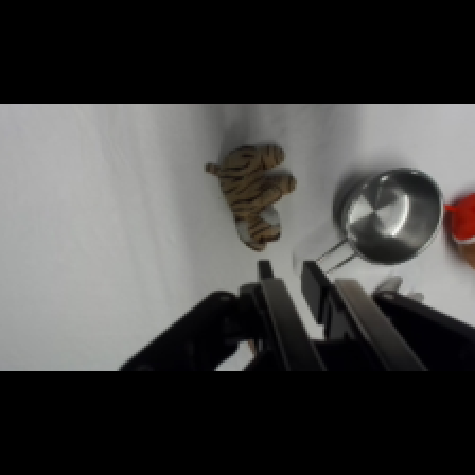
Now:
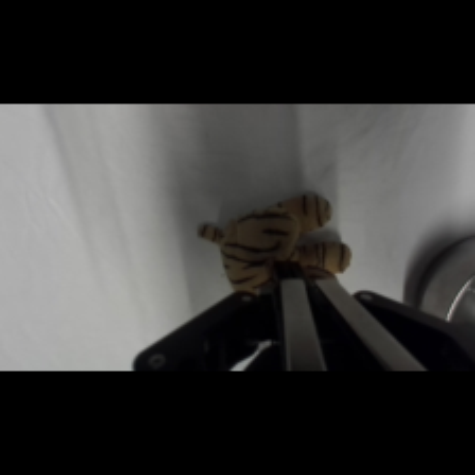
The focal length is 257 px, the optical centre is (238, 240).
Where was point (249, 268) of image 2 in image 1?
[234, 181]
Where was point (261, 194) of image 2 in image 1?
[243, 144]
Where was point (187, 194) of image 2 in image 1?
[199, 143]
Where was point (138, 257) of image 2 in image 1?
[168, 184]
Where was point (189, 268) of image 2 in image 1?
[199, 191]
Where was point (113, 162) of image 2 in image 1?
[155, 123]
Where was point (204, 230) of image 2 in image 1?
[208, 167]
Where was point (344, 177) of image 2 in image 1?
[292, 135]
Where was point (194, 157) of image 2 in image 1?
[203, 121]
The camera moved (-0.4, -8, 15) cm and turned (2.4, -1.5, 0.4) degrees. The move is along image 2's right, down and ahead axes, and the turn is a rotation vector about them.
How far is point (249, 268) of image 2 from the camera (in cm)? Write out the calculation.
In image 1: (234, 181)
Lens distortion: small
Corrected for the turn = (234, 181) rotated by (-2.4, 1.5, -0.4) degrees = (240, 192)
Disparity in y = 192 − 268 = -76 px
Pixels from centre = 192 − 240 = -48 px
Depth = (focal length × move down − pixels from centre × move ahead) ÷ disparity = (257 × (-8) − (-48) × 15) ÷ (-76) = (-2056 − (-720)) ÷ (-76) = -1336 ÷ (-76) = 17.6 cm
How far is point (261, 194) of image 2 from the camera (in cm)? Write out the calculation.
In image 1: (243, 144)
Lens distortion: small
Corrected for the turn = (243, 144) rotated by (-2.4, 1.5, -0.4) degrees = (249, 156)
Disparity in y = 156 − 194 = -38 px
Pixels from centre = 156 − 240 = -84 px
Depth = (focal length × move down − pixels from centre × move ahead) ÷ disparity = (257 × (-8) − (-84) × 15) ÷ (-38) = (-2056 − (-1260)) ÷ (-38) = -796 ÷ (-38) = 20.9 cm
